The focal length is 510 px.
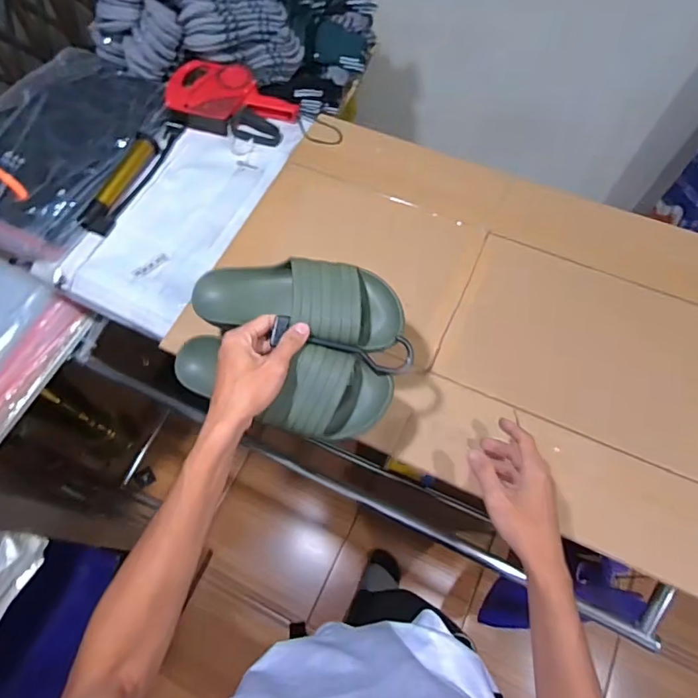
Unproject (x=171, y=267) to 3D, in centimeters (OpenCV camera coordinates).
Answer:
(-27.7, -12.6, 78.7)

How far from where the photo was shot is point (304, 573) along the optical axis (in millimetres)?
1556

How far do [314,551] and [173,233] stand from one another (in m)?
1.13

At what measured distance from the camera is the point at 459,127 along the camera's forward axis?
6.499 ft

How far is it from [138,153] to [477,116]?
1477 mm

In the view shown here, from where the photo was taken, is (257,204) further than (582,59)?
No

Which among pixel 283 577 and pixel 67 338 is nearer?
pixel 67 338

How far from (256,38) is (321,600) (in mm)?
1405

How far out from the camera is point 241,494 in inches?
62.42

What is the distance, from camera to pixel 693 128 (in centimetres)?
161.0

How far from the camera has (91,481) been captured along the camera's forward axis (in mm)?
1653

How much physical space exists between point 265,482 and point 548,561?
1.22 metres

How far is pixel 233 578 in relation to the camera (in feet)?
5.02

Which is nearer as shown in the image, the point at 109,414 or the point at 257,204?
the point at 257,204

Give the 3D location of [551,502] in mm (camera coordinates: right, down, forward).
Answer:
(207, 158, 517)

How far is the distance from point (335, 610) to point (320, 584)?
11.7cm

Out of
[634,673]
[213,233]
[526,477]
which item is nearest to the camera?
[526,477]

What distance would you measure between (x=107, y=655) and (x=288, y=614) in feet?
4.01

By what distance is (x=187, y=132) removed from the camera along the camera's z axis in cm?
88.5

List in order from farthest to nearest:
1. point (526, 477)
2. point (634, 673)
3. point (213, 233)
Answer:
point (634, 673) > point (213, 233) > point (526, 477)

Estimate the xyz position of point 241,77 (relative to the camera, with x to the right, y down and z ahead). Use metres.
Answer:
(-0.188, -0.475, 0.883)

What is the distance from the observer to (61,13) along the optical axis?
71.41 inches

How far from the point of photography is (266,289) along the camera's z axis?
2.034 feet
